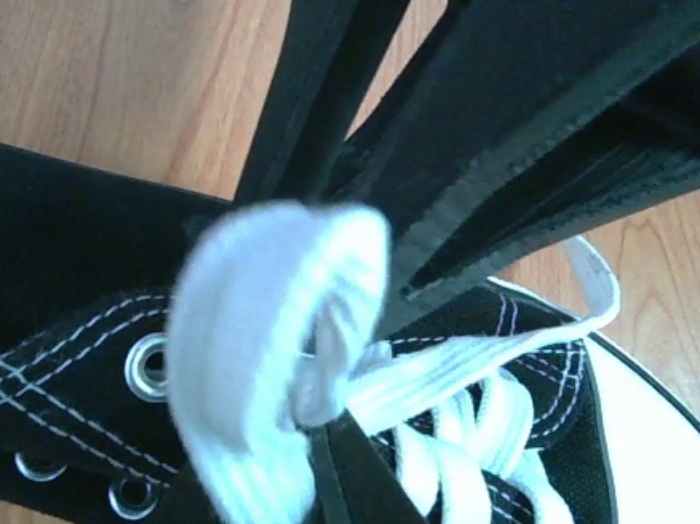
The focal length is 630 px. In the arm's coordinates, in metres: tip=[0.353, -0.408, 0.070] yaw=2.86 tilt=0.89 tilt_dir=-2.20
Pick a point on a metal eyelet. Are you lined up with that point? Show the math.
Metal eyelet: pixel (146, 361)
Where the gripper would land if it went straight down: (287, 439)
Offset right in the picture ≈ -0.023 m
Offset up in the picture ≈ 0.010 m
Picture right, in the arm's axes = (cos(yaw), sin(yaw)) = (cos(2.86), sin(2.86)) = (-0.961, 0.278)
Picture up, in the arm's axes = (-sin(yaw), cos(yaw)) = (-0.278, -0.961)
Move = offset right × picture right + offset up × picture up = -0.023 × (-0.961, 0.278) + 0.010 × (-0.278, -0.961) = (0.019, -0.016) m
Goal = tip + move = (0.353, -0.408) + (0.019, -0.016) = (0.372, -0.424) m
Distance to move = √(0.019² + (-0.016)²) = 0.025 m
Lined up (within 0.02 m)? 0.025 ≥ 0.02, so no
